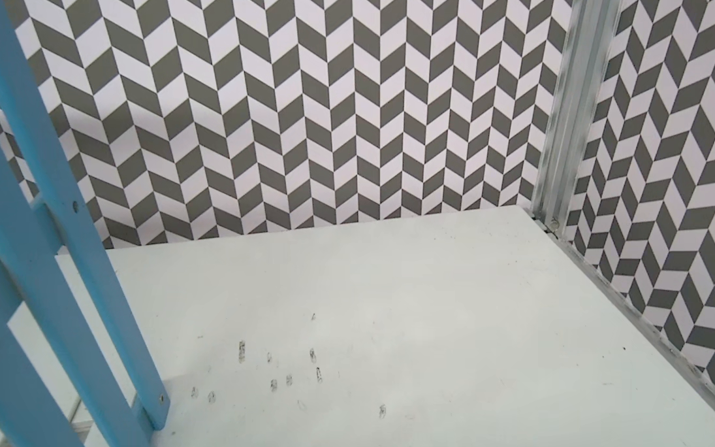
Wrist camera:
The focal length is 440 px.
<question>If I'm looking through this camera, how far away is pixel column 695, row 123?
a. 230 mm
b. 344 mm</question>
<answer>b. 344 mm</answer>
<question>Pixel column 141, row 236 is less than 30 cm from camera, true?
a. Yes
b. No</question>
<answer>b. No</answer>
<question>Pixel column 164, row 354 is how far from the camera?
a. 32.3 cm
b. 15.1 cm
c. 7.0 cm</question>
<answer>a. 32.3 cm</answer>
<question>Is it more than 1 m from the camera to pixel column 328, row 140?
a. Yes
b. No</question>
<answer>b. No</answer>
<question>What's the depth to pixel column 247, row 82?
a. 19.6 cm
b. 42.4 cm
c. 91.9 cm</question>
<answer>b. 42.4 cm</answer>
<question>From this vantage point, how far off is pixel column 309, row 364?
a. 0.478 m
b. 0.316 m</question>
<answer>b. 0.316 m</answer>
